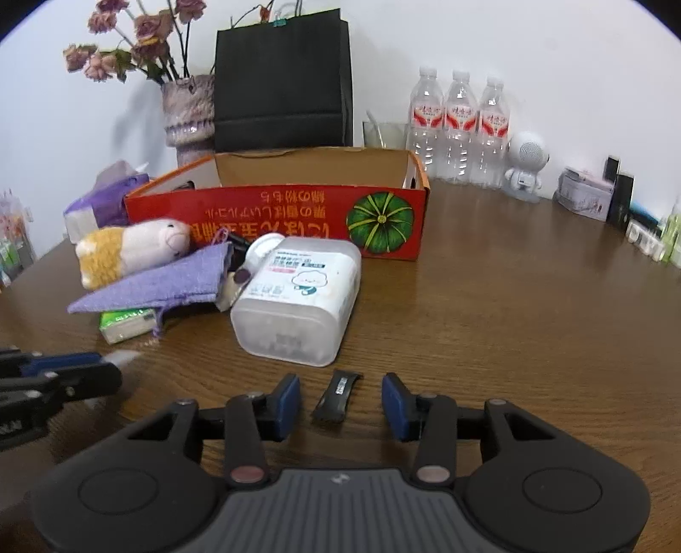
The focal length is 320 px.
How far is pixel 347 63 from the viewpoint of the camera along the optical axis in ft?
1.419

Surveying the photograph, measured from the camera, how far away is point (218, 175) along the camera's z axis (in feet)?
1.564

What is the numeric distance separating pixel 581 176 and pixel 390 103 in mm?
400

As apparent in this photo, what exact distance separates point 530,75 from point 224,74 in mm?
582

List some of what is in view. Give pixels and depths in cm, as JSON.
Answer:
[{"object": "little black clip", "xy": [337, 396], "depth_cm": 16.0}, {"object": "white tub", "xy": [298, 298], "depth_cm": 17.1}, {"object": "red box", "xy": [277, 213], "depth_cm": 27.4}]

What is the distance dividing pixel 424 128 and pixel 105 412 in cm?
59.4

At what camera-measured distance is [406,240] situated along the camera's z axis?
27.4 centimetres

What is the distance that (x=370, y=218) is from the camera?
0.870 ft

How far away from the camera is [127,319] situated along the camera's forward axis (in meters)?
0.193

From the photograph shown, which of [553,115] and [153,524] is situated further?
[553,115]

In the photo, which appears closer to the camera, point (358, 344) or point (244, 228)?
point (358, 344)

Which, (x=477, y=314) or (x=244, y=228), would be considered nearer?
(x=477, y=314)

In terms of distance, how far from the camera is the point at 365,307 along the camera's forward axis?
0.763 feet

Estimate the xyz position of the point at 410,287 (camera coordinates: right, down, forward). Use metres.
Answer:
(0.055, -0.016, 0.254)

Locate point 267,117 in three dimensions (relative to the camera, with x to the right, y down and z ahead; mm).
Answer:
(-133, -336, 481)

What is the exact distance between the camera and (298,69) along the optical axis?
42.1 centimetres

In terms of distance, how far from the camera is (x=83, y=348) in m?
0.192

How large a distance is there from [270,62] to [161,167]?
1.484 feet
